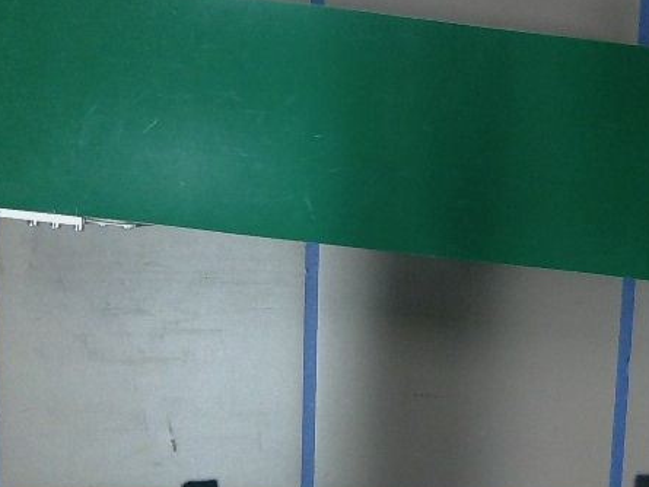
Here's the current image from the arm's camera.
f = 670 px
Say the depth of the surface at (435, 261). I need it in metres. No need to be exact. 0.51 m
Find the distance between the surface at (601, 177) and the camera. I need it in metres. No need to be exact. 0.43 m
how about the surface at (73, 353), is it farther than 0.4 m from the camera yep
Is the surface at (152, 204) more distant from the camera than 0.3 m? yep
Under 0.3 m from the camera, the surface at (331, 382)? nope
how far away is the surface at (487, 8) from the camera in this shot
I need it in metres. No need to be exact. 0.49 m
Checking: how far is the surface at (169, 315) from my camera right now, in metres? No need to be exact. 0.52 m
